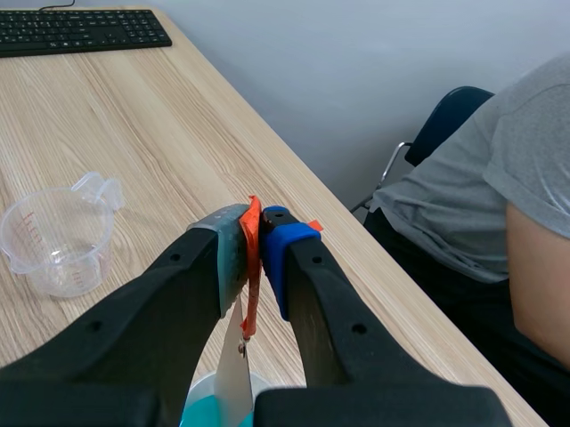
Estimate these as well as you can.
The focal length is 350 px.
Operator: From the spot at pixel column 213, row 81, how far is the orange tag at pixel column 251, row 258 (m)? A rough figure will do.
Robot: approximately 0.62 meters
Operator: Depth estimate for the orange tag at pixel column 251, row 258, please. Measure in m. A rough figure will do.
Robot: approximately 0.12 meters
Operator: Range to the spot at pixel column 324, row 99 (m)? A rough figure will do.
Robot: approximately 0.91 meters
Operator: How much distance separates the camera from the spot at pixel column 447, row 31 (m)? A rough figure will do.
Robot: approximately 0.76 meters
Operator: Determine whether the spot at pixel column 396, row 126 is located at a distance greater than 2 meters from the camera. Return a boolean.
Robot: false
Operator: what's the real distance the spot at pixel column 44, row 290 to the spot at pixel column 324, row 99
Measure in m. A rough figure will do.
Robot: approximately 0.75 meters
